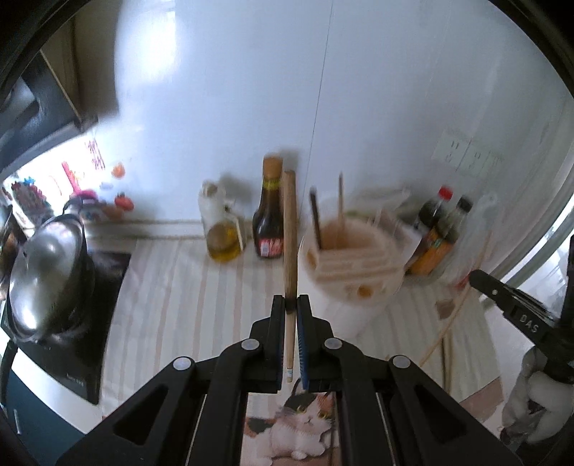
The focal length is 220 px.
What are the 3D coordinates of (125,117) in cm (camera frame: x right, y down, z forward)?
(-29.9, -23.1, 26.6)

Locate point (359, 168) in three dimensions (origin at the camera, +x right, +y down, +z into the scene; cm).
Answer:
(13.7, -14.9, 40.1)

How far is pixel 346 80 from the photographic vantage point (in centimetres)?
26.6

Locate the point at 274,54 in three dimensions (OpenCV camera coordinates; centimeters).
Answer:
(-2.2, -27.6, 23.2)

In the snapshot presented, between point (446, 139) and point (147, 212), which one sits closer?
point (446, 139)

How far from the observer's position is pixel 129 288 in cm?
40.6

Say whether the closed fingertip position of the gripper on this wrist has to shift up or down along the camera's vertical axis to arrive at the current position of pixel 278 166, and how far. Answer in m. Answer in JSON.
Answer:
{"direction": "up", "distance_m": 0.160}

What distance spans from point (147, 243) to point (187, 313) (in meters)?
0.237

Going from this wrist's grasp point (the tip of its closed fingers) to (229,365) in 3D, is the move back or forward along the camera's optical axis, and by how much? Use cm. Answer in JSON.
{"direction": "back", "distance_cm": 6.7}

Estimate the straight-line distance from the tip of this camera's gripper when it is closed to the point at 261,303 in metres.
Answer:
0.317

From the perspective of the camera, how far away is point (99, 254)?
17.44 inches

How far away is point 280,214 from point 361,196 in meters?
0.180

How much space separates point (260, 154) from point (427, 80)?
33.8 cm

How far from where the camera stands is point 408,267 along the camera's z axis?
17.53 inches

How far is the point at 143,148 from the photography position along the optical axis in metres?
0.328

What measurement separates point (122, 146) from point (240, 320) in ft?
1.395

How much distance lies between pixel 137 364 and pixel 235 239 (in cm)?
34.1

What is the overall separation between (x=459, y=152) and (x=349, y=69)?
0.306 metres

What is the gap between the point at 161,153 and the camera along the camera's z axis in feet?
1.132

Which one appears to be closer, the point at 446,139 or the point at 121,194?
the point at 446,139

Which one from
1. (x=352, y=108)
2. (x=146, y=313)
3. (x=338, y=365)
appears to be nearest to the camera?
(x=338, y=365)

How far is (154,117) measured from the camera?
0.284 meters

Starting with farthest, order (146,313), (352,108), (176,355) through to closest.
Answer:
(146,313), (176,355), (352,108)

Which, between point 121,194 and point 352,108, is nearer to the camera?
point 352,108

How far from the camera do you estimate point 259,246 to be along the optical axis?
0.455 metres

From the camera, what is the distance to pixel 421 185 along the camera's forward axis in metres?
0.428

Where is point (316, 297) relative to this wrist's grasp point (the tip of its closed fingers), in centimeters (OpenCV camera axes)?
(3.1, 2.8, 12.2)
